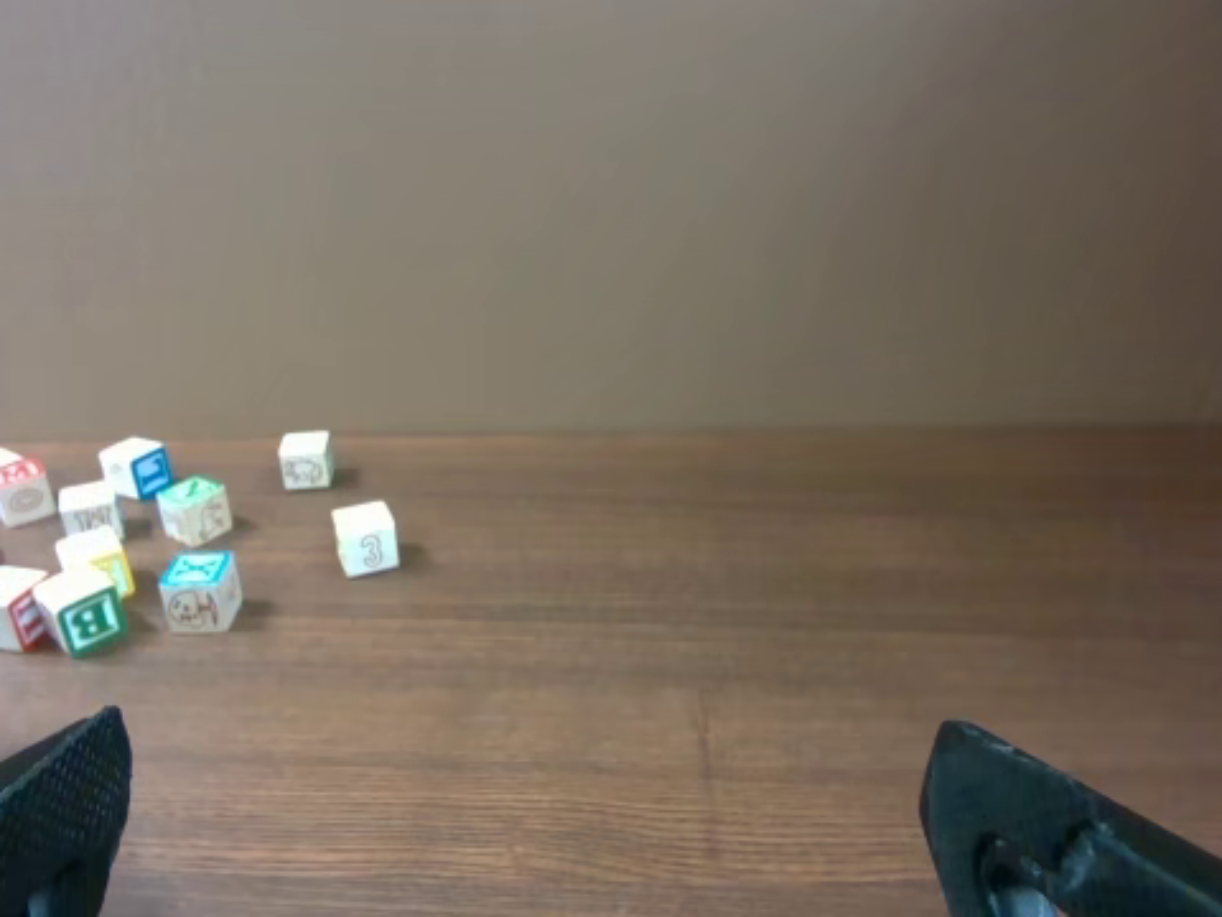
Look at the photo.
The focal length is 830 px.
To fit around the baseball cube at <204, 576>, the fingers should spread 3.8 cm.
